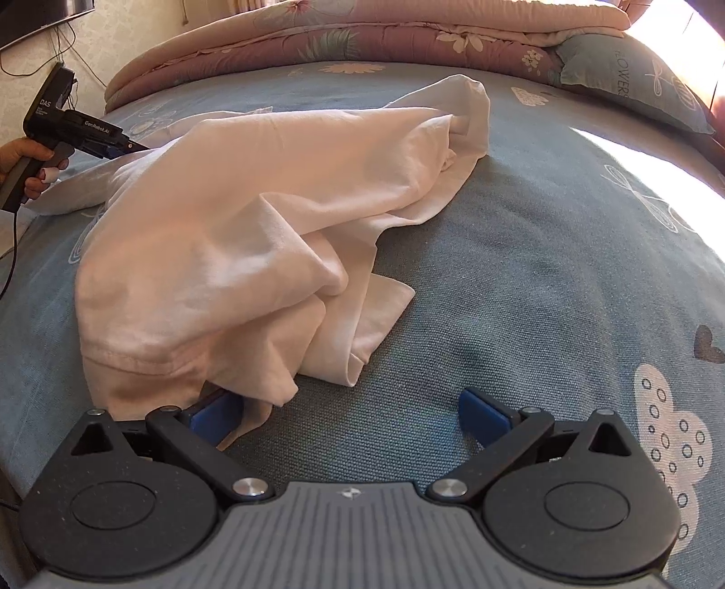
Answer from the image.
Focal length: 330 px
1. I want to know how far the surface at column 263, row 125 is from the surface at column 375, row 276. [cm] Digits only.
10.4
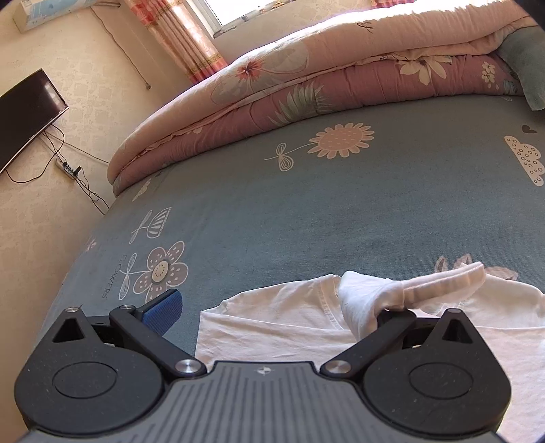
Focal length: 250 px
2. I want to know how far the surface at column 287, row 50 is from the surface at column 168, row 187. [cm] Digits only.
54.8
